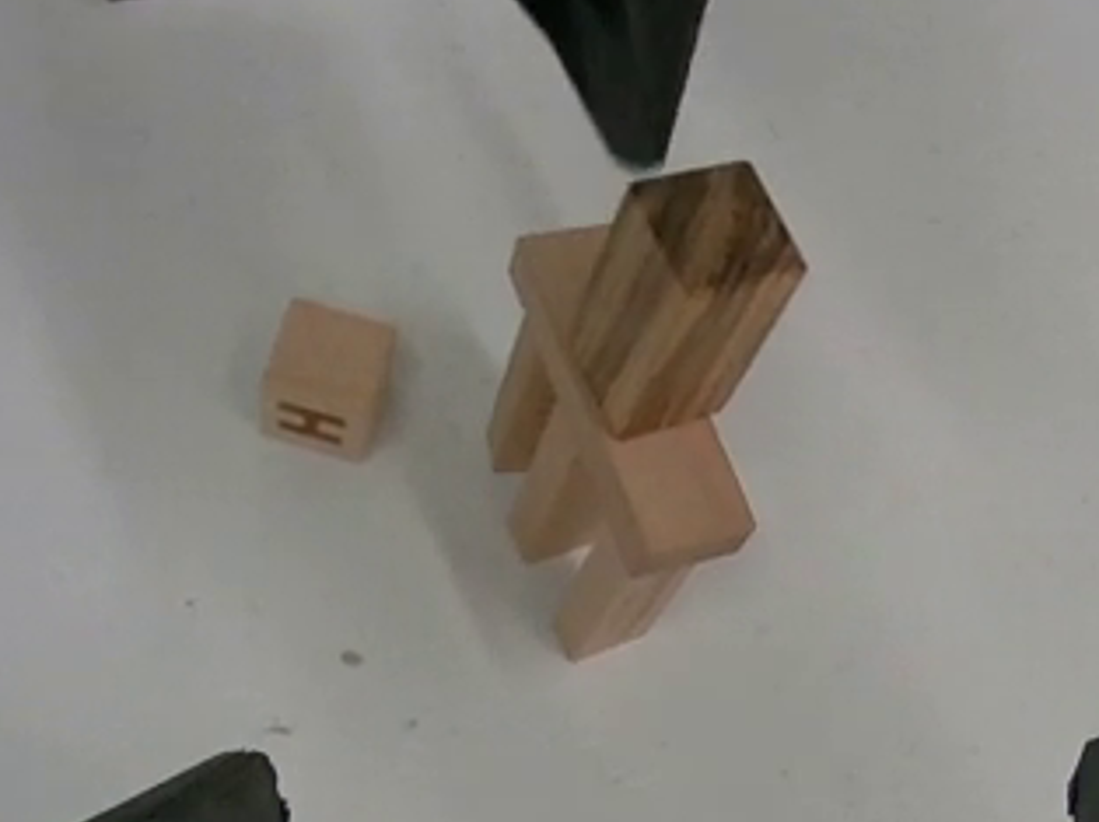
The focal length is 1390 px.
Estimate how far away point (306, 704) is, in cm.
36.6
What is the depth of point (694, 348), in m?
0.294
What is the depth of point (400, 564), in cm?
39.0
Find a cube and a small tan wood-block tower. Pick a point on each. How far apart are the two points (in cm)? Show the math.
Cube: pixel (323, 386), depth ≈ 37.3 cm
Small tan wood-block tower: pixel (652, 309), depth ≈ 28.7 cm
Gap in the image plane ≈ 9.3 cm
Depth gap = 37.3 − 28.7 = 8.6 cm
Total distance = √(gap in the image plane² + depth gap²) = √(9.3² + 8.6²) = 12.7 cm
